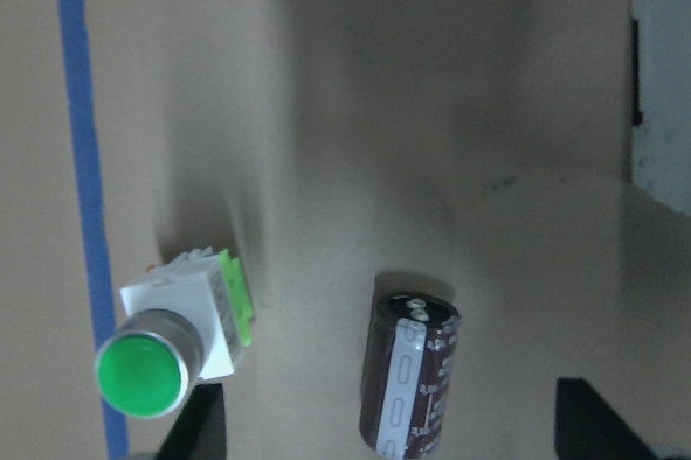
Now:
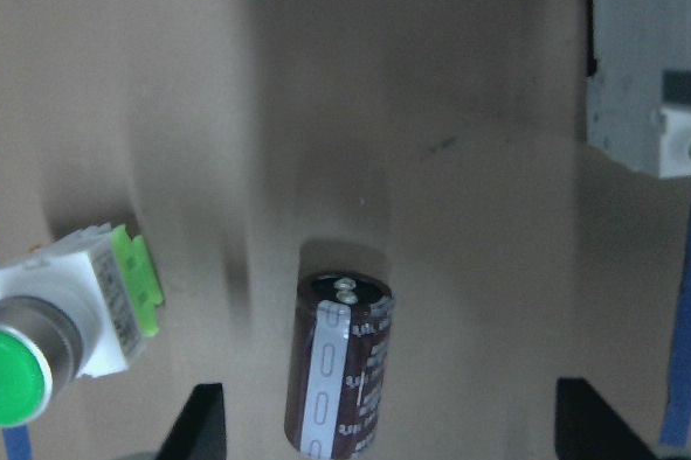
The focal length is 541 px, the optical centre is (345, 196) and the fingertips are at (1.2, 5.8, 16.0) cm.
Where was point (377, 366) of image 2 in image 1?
[445, 376]
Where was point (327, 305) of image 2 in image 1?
[405, 322]
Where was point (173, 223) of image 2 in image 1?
[265, 247]
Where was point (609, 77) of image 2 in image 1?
[654, 129]
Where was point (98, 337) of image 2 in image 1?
[212, 345]
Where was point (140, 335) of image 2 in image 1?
[240, 345]
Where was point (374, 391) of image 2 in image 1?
[442, 399]
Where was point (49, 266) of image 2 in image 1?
[174, 284]
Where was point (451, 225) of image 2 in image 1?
[510, 254]
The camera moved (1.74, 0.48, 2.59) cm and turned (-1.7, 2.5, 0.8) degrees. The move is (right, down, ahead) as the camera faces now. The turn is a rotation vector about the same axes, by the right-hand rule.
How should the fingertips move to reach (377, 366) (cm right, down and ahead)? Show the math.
Same point in image 1: (445, 376)
Lens distortion: small
Corrected for the turn = (445, 376) rotated by (1.7, -2.5, -0.8) degrees = (422, 356)
Parallax in x = 422 - 377 = 45 px
Pixels from centre = 422 - 345 = 77 px
Depth = (focal length · move right - pixels from centre · move ahead) / parallax = (541 · 1.74 - 77 · 2.59) / 45 = (941.34 - 199.43) / 45 = 741.91 / 45 = 16.5 cm
Right of the camera = (x - centre x) · depth / focal length = (377 - 345) · 16.5 / 541 = 1.0 cm
Down from the camera = (y - centre y) · depth / focal length = (366 - 196) · 16.5 / 541 = 5.2 cm
From the fingertips = (right, down, depth) - fingertips = (1.0, 5.2, 16.5) - (1.2, 5.8, 16.0) = (-0.2, -0.6, 0.5) cm
Between the fingers? maybe
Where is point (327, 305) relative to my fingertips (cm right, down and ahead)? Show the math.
Same point in image 1: (405, 322)
Lens distortion: small
Corrected for the turn = (405, 322) rotated by (1.7, -2.5, -0.8) degrees = (383, 304)
Parallax in x = 383 - 327 = 56 px
Pixels from centre = 383 - 345 = 38 px
Depth = (focal length · move right - pixels from centre · move ahead) / parallax = (541 · 1.74 - 38 · 2.59) / 56 = (941.34 - 98.42) / 56 = 842.92 / 56 = 15.1 cm
Right of the camera = (x - centre x) · depth / focal length = (327 - 345) · 15.1 / 541 = -0.5 cm
Down from the camera = (y - centre y) · depth / focal length = (305 - 196) · 15.1 / 541 = 3.0 cm
From the fingertips = (right, down, depth) - fingertips = (-0.5, 3.0, 15.1) - (1.2, 5.8, 16.0) = (-1.7, -2.8, -0.9) cm
Between the fingers? no
